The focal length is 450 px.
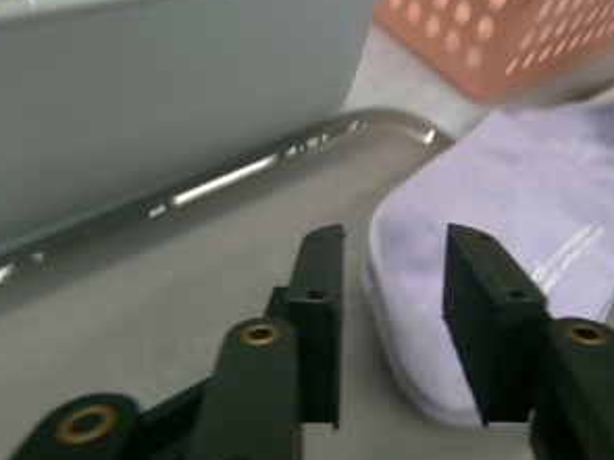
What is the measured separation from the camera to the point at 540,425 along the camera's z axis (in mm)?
69

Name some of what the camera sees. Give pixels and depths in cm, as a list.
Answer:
- sock [533, 207]: 18.1 cm

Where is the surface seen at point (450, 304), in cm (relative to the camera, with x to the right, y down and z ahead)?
(3.2, 1.7, 9.8)

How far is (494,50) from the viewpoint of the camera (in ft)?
0.69

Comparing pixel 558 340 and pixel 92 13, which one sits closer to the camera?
pixel 558 340

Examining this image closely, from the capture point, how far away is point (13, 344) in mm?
139

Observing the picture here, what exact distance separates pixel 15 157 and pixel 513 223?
0.17m

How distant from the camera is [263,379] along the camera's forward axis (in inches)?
2.41

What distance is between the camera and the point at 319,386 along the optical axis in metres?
0.08

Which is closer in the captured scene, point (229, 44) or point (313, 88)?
point (229, 44)

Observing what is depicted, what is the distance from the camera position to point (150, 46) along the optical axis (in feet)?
0.42

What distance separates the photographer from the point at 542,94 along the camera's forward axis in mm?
249

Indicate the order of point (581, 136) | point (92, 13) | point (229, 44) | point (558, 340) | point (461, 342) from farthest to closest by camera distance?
point (581, 136)
point (229, 44)
point (92, 13)
point (461, 342)
point (558, 340)

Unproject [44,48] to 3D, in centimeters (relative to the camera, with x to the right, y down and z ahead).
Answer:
(-6.2, -4.3, 11.4)

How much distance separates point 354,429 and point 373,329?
0.03 meters

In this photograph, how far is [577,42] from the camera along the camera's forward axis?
24.9 centimetres

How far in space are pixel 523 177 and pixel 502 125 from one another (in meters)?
0.03

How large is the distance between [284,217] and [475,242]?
0.10 metres
